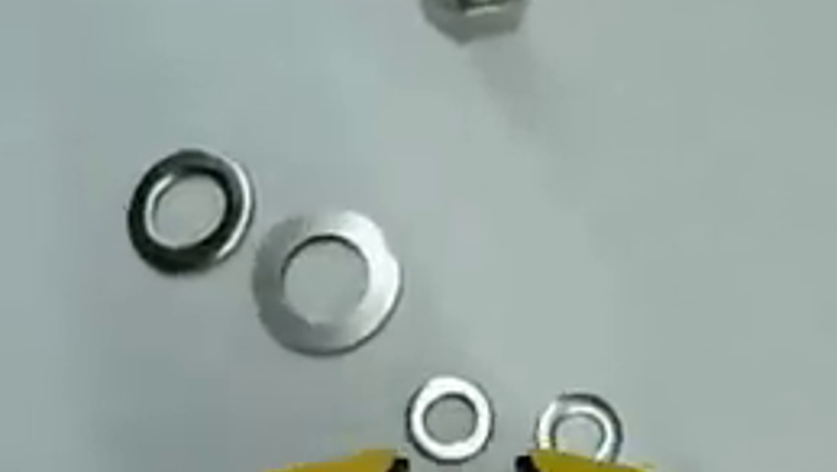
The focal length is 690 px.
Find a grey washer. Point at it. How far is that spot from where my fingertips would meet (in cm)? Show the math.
Where the fingertips would meet: at (488, 434), depth ≈ 12.8 cm
Grey washer: at (444, 386), depth ≈ 14.6 cm
Ahead = object depth - fingertip depth = 14.6 - 12.8 = 1.8 cm
Right of the fingertips ≈ -0.8 cm
Down from the fingertips ≈ -0.4 cm
Straight-line distance = sqrt(ahead^2 + right^2 + down^2) = sqrt(1.8^2 + (-0.8)^2 + (-0.4)^2) = 2.0 cm
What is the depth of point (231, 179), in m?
0.18
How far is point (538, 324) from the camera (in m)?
0.15
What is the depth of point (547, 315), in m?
0.15
